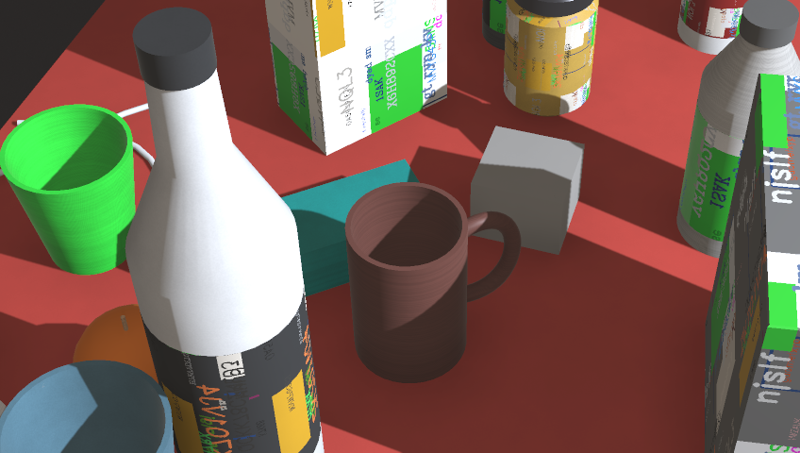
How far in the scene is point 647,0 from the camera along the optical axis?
100.7 cm

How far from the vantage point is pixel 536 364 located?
772 millimetres

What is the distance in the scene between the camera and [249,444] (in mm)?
643

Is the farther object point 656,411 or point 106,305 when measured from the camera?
point 106,305

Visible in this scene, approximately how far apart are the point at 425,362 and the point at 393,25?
0.23m

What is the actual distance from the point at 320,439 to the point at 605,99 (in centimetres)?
35.7

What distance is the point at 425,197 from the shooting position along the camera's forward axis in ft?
2.44

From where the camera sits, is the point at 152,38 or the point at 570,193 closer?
the point at 152,38

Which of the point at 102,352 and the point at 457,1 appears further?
the point at 457,1

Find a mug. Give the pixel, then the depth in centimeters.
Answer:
(418,300), 71.4 centimeters

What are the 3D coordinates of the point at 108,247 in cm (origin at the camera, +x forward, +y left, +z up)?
(81.6, 17.8, -1.3)

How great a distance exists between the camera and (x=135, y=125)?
92.6cm

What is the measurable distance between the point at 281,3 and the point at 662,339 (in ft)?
1.03

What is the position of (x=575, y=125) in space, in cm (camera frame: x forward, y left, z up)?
(91.3, -12.0, 6.9)

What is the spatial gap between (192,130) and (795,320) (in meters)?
0.25

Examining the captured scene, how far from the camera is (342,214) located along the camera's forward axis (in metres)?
0.81

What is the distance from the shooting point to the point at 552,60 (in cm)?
87.7

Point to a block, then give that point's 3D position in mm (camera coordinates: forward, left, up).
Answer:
(529, 186), at (809, -78, 24)

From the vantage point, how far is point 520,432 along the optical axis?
74.0cm
